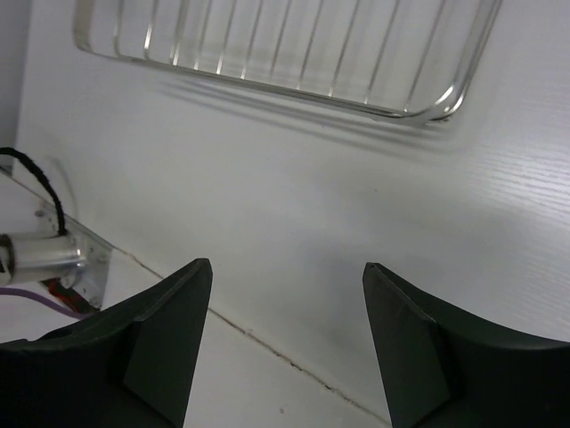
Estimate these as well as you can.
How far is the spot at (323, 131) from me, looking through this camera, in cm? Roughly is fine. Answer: 29
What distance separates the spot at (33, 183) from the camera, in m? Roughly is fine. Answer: 0.57
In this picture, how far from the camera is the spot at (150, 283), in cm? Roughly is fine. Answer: 41
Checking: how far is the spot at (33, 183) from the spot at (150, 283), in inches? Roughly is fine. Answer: 13
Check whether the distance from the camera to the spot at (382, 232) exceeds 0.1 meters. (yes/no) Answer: Yes
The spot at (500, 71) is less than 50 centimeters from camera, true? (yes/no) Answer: Yes
